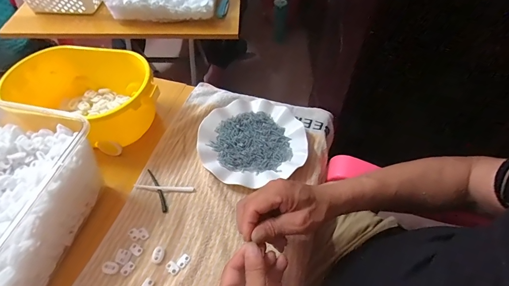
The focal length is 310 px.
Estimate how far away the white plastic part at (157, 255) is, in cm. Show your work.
Edges: (158, 245), (157, 264)
Physical size across the view ≈ 2.5 cm
Size in the image = √((158 - 157)² + (264 - 245)²) = 19 px
Depth = focal length · physical size / size in the image = 310 · 2.5 / 19 = 40.8 cm
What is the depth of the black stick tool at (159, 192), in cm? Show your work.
Edges: (149, 169), (165, 213)
Physical size across the view ≈ 7.4 cm
Size in the image = √((165 - 149)² + (213 - 169)²) = 47 px
Depth = focal length · physical size / size in the image = 310 · 7.4 / 47 = 48.8 cm
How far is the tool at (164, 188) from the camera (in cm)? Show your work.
Edges: (134, 187), (195, 190)
Physical size across the view ≈ 9.7 cm
Size in the image = √((195 - 134)² + (190 - 187)²) = 61 px
Depth = focal length · physical size / size in the image = 310 · 9.7 / 61 = 49.3 cm
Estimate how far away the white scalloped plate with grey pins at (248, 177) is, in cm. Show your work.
Edges: (196, 145), (308, 145)
Physical size across the view ≈ 19.6 cm
Size in the image = 308 - 196 = 112 px
Depth = focal length · physical size / size in the image = 310 · 19.6 / 112 = 54.2 cm
